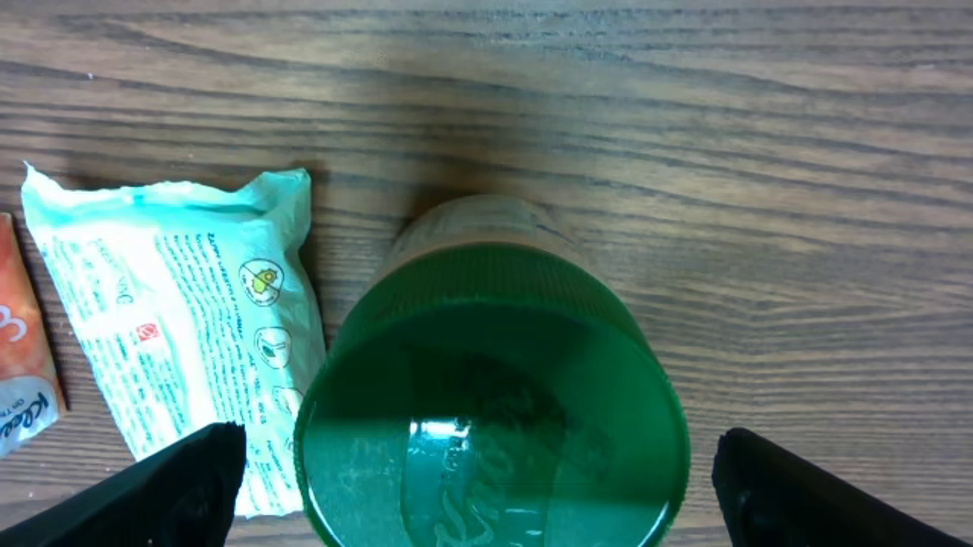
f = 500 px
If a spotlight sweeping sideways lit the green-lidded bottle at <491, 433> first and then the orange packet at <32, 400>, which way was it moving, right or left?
left
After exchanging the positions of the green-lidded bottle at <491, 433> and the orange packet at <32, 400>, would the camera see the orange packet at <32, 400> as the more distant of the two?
no
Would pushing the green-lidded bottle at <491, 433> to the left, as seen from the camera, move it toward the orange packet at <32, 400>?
yes
